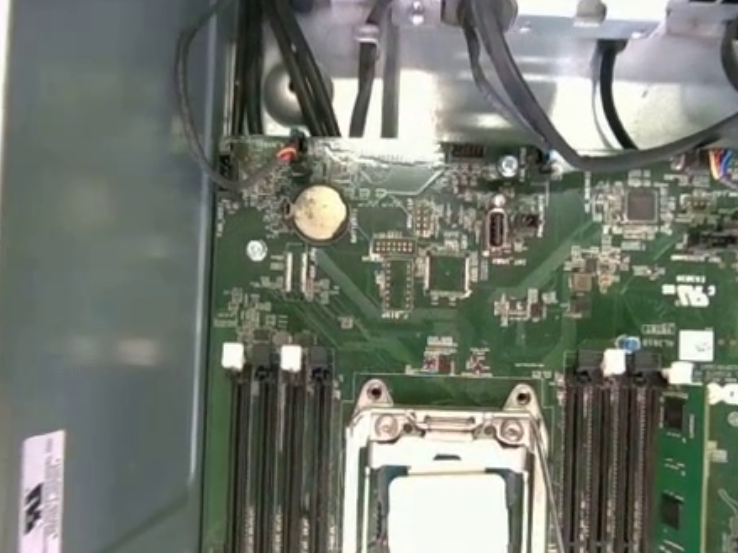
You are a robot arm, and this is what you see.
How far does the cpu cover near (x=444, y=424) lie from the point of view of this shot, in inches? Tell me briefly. 9.4 inches, roughly.
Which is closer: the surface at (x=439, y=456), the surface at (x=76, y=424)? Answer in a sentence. It's the surface at (x=76, y=424).
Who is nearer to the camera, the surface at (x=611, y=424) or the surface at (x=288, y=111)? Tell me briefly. Should be the surface at (x=611, y=424).
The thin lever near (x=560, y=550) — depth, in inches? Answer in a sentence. The thin lever near (x=560, y=550) sits about 9.3 inches away.
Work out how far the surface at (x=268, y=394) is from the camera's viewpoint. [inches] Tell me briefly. Around 9.7 inches.
